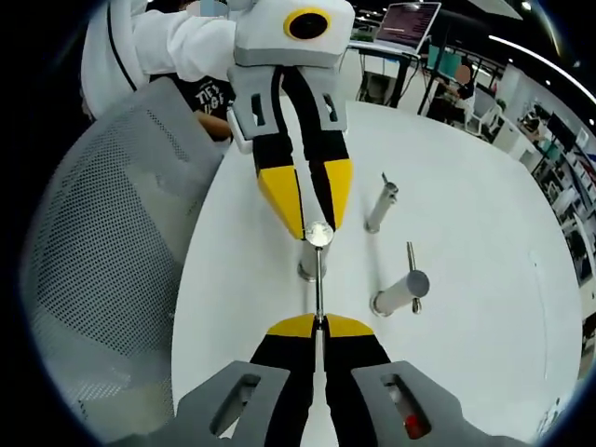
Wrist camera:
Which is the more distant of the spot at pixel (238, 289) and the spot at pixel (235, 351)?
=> the spot at pixel (238, 289)
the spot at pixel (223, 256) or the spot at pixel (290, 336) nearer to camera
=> the spot at pixel (290, 336)
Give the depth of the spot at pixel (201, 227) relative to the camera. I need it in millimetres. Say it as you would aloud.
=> one hundred ninety-nine millimetres
